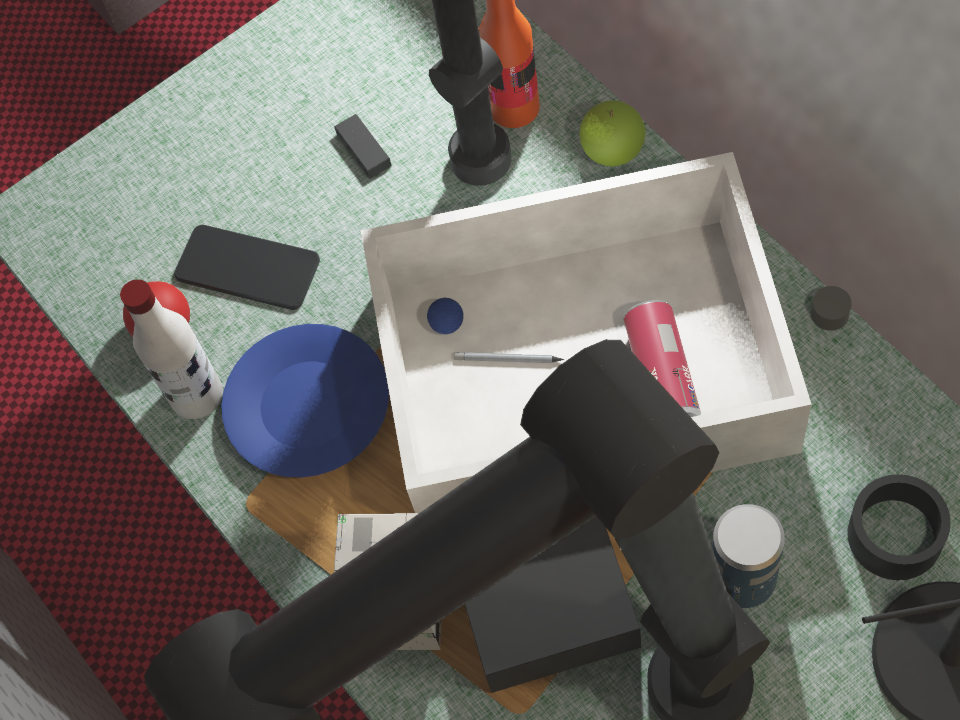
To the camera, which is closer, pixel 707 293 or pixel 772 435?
pixel 772 435

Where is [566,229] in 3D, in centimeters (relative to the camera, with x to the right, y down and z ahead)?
(9.4, -14.1, 174.4)

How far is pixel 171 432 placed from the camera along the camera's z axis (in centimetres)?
174.7

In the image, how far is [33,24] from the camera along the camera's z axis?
3000 mm

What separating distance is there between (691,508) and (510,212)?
728 mm

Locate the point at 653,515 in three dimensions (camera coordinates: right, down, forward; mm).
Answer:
(98, 88, 910)

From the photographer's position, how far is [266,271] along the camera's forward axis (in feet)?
5.961

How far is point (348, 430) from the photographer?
67.63 inches

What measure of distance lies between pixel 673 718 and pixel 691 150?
0.812 m

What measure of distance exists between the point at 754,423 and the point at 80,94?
175.6cm

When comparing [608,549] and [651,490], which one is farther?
[608,549]

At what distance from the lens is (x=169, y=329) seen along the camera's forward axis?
1610 mm

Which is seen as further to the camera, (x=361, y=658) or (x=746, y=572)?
(x=746, y=572)

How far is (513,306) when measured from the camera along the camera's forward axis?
5.805 ft

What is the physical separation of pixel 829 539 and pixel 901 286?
14.05 inches

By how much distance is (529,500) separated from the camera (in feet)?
2.949

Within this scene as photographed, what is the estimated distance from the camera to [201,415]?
174.8 cm
